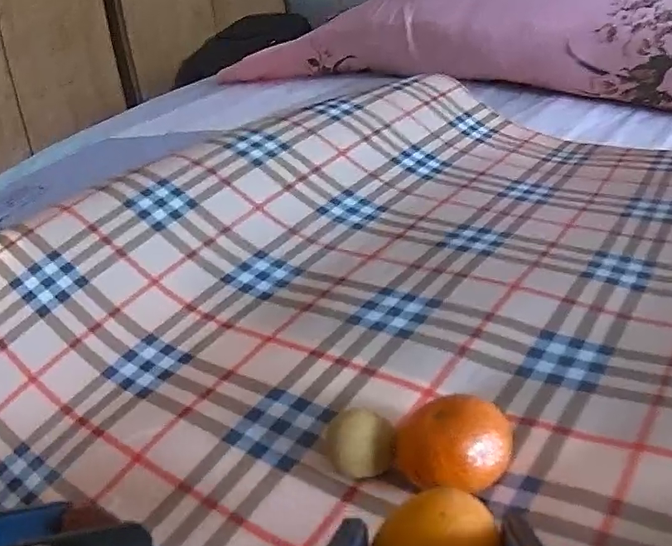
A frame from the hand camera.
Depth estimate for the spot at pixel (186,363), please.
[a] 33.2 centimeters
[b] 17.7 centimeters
[a]
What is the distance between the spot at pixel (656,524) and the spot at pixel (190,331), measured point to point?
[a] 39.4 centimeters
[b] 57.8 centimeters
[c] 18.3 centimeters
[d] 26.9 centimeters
[d]
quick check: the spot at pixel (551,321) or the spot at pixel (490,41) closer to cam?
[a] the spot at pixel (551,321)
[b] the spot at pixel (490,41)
[a]
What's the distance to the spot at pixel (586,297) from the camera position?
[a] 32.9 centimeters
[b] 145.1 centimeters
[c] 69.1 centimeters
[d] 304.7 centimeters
[a]
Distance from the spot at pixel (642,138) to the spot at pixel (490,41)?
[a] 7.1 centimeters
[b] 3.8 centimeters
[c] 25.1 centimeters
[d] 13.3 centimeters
[c]
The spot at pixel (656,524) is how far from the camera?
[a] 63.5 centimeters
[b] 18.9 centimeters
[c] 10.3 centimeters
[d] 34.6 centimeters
[b]
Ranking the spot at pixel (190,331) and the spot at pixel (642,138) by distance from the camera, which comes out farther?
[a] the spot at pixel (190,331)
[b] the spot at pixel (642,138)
[b]
